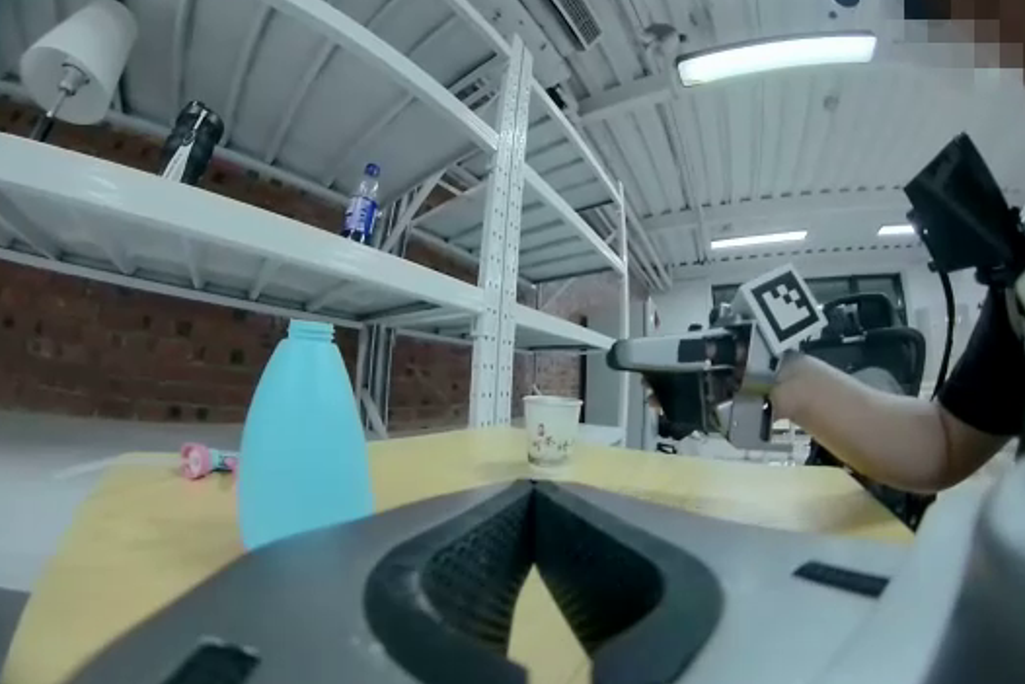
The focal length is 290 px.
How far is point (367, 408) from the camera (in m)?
0.859
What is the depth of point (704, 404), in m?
0.257
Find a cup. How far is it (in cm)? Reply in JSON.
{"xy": [550, 429], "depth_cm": 34.2}
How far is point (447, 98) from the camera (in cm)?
52.0
